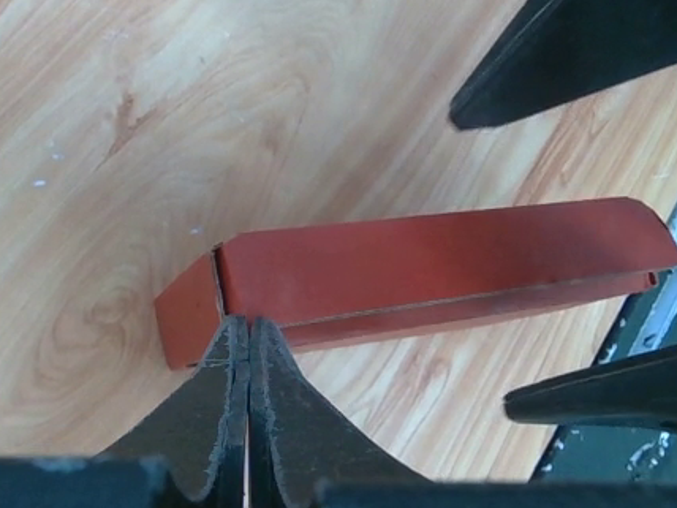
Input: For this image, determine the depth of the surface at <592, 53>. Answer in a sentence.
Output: The camera is separated from the surface at <592, 53> by 6.6 inches.
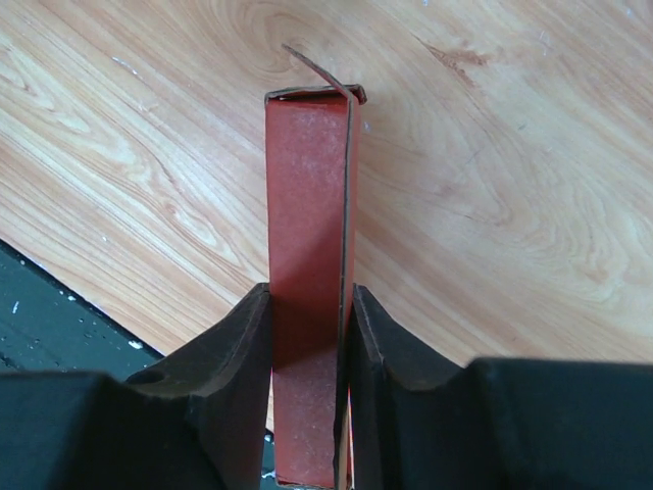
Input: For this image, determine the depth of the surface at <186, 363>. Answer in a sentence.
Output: The camera is separated from the surface at <186, 363> by 3.1 inches.
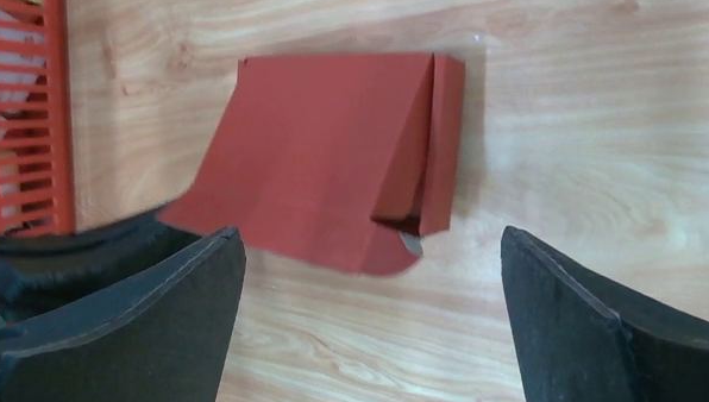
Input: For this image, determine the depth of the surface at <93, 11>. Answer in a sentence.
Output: The camera is separated from the surface at <93, 11> by 16.0 inches.
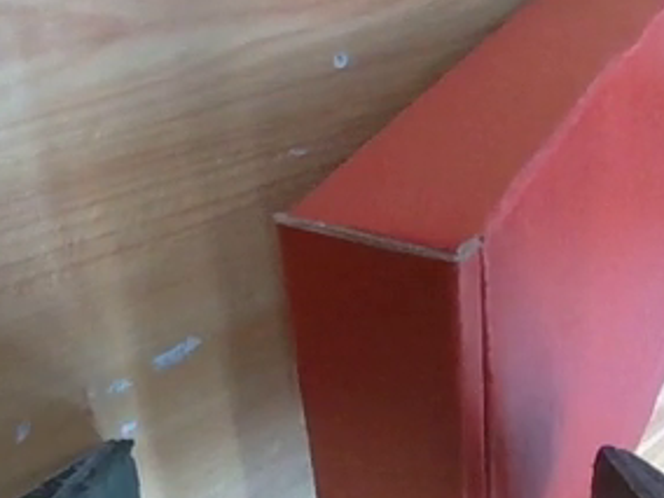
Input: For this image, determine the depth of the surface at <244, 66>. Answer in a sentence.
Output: The camera is separated from the surface at <244, 66> by 6.0 inches.
